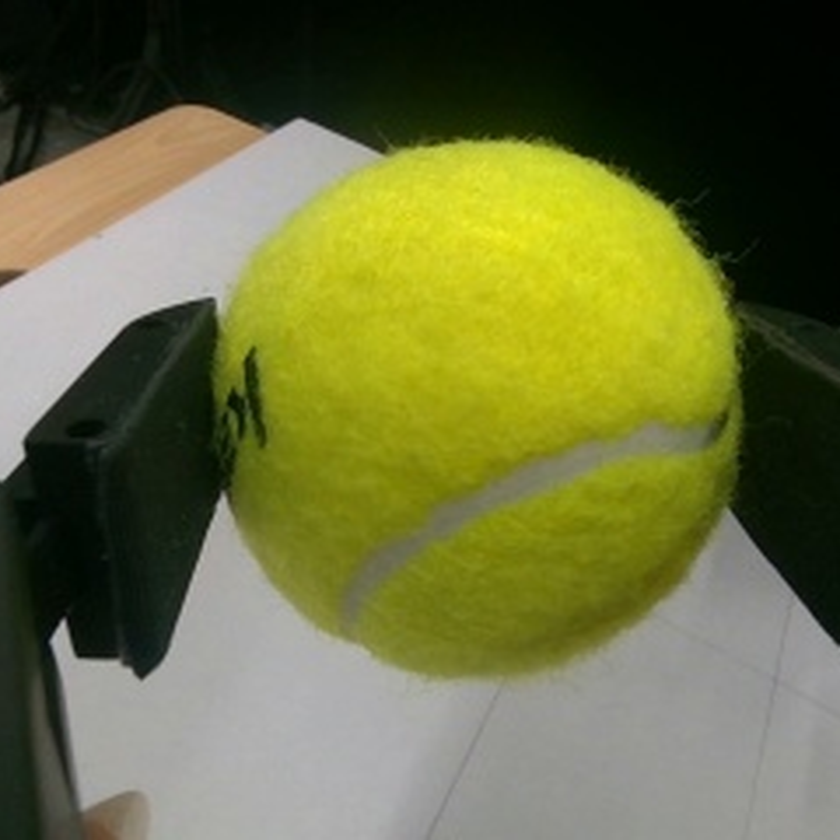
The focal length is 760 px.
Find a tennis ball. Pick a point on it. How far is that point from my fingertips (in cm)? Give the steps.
Where the fingertips would meet: at (452, 387), depth ≈ 10.8 cm
Tennis ball: at (477, 351), depth ≈ 7.6 cm
Ahead = object depth - fingertip depth = 7.6 - 10.8 = -3.2 cm
Right of the fingertips ≈ 0.1 cm
Down from the fingertips ≈ -0.2 cm
Distance = √(ahead² + right² + down²) = √((-3.2)² + 0.1² + (-0.2)²) = 3.2 cm
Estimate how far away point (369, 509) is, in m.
0.083
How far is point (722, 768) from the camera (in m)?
0.267
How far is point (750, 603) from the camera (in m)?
0.320
